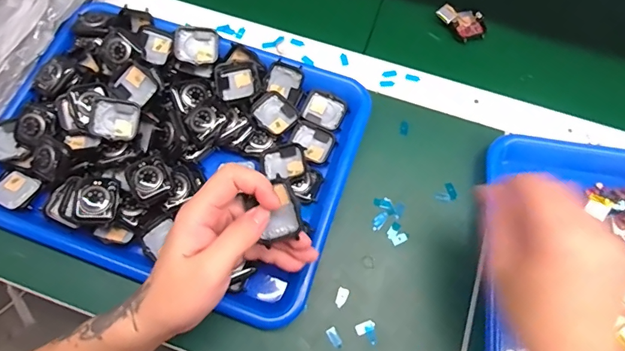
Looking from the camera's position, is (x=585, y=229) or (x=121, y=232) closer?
(x=585, y=229)

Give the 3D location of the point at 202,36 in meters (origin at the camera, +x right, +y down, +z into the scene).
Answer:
(-0.113, -0.143, 0.431)

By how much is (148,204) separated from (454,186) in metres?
0.29

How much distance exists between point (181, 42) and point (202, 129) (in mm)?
102

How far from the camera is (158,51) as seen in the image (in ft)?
1.42

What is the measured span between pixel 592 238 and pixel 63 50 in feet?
1.60

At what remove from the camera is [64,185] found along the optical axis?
381 millimetres

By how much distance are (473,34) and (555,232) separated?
0.29m

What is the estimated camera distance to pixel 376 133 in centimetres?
43.5

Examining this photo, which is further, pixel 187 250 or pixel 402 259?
pixel 402 259

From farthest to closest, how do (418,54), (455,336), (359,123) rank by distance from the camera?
(418,54), (359,123), (455,336)

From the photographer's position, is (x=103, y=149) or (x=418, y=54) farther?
(x=418, y=54)

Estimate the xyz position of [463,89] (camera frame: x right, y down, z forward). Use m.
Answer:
(0.161, -0.092, 0.457)

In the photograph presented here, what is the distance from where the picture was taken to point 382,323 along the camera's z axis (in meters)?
0.38

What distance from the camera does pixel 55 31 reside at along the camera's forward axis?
424 mm

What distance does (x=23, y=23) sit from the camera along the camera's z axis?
0.39 meters

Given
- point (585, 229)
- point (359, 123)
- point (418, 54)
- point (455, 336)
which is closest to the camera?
point (585, 229)

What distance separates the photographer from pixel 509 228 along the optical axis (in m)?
0.29

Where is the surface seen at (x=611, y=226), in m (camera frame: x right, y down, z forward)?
(0.275, 0.046, 0.400)

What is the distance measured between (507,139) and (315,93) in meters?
0.19

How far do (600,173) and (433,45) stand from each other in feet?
0.72

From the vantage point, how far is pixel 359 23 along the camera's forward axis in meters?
0.51

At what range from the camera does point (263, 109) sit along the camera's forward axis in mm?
424
